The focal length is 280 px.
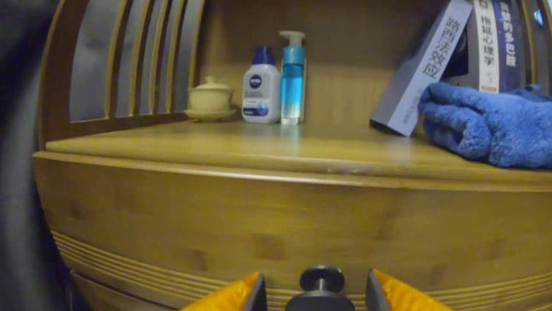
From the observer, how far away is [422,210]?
0.473 ft

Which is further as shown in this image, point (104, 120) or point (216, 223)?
point (104, 120)

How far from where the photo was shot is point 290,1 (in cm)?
48.0

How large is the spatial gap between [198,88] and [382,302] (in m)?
0.428

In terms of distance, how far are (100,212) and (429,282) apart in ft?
0.820

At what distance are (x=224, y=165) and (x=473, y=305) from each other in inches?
8.59

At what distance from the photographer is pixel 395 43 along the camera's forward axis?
0.460 metres

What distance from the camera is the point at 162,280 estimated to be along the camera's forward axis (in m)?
0.174

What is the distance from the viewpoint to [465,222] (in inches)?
5.52

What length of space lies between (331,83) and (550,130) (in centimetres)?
41.1

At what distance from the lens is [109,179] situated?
17.9 cm

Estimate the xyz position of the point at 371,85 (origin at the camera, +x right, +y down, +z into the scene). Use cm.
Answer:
(17.6, -15.4, 48.8)

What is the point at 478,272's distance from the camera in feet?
0.465

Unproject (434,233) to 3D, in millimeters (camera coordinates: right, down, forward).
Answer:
(96, 55, 144)

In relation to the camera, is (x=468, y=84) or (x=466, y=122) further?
(x=468, y=84)

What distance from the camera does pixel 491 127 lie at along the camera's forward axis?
14.6 centimetres

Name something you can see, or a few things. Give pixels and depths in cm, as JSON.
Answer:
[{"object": "blue towel", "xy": [519, 126], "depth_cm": 13.4}, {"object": "small lidded pot", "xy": [210, 98], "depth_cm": 44.0}]

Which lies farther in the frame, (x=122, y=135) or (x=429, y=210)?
(x=122, y=135)
